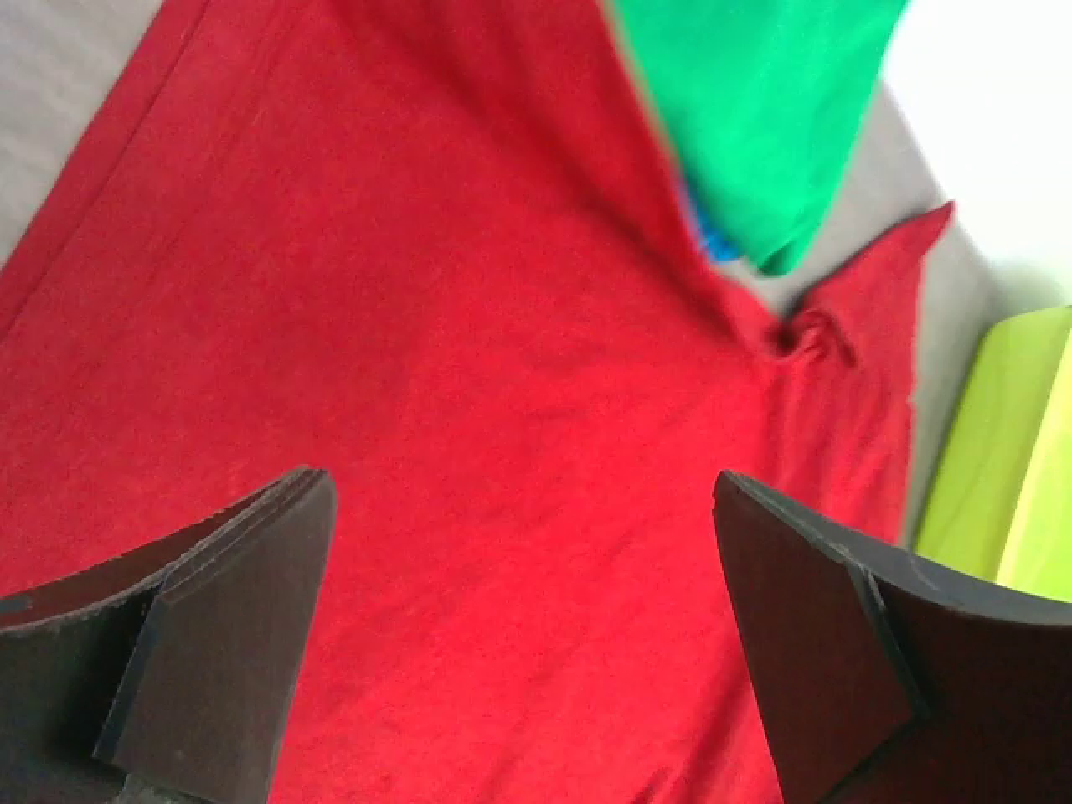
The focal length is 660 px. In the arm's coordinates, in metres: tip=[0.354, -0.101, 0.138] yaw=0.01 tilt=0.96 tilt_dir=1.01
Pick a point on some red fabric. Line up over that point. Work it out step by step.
Red fabric: at (362, 238)
Going straight down, the gripper lands at: (317, 423)
Gap right in the image ≈ 0.020 m
Gap up in the image ≈ 0.071 m
Image right, in the arm's axes = (cos(yaw), sin(yaw)) = (cos(0.01), sin(0.01)) = (1.000, 0.010)
Image up, in the arm's axes = (-sin(yaw), cos(yaw)) = (-0.010, 1.000)
Move = gap right × image right + gap up × image up = 0.020 × (1.000, 0.010) + 0.071 × (-0.010, 1.000) = (0.019, 0.071) m
Goal = tip + move = (0.354, -0.101) + (0.019, 0.071) = (0.373, -0.030) m
Length of the move = √(0.019² + 0.071²) = 0.073 m
Lined up before moving (within 0.02 m)? 0.073 ≥ 0.02, so no
